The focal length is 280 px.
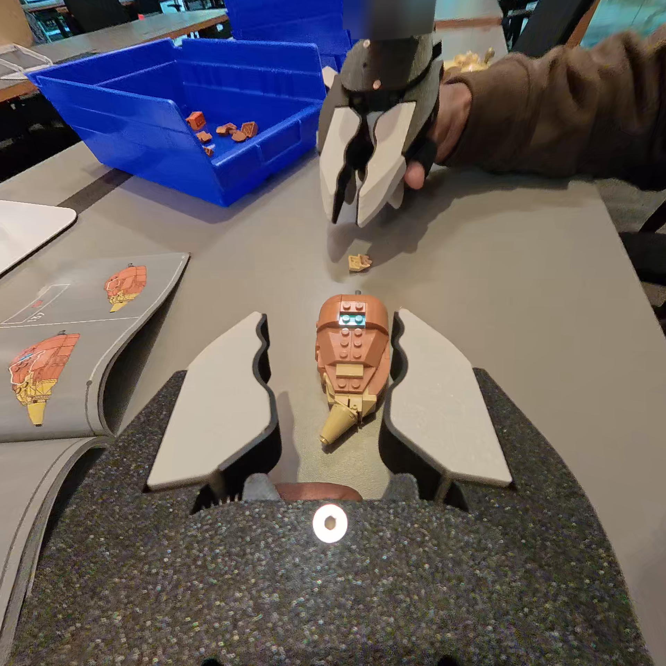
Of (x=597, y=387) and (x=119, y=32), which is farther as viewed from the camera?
(x=119, y=32)

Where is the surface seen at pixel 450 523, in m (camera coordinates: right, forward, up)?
(0.021, 0.050, -0.034)

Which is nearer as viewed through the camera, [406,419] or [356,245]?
[406,419]

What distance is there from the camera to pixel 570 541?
5.1cm

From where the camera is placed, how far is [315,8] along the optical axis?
0.473 m

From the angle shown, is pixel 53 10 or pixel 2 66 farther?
pixel 53 10

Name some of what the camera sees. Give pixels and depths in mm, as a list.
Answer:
- open instruction booklet (72, 342): 189 mm
- grey table (504, 288): 225 mm
- brown Lego model (351, 353): 166 mm
- blue bin (173, 119): 249 mm

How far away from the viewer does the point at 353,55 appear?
22.5cm

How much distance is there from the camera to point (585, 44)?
3070 millimetres

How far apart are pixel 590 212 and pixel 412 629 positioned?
0.375 m

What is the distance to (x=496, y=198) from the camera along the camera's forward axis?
0.986 ft

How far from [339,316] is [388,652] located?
0.495 feet

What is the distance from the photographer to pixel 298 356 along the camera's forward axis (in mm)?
200

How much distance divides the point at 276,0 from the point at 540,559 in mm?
785

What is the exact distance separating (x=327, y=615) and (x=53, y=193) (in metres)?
0.547

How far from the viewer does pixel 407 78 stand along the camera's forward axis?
0.205 meters

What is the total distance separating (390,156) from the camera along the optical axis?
207mm

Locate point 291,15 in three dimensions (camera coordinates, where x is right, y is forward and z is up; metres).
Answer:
(-0.075, 0.499, 0.568)
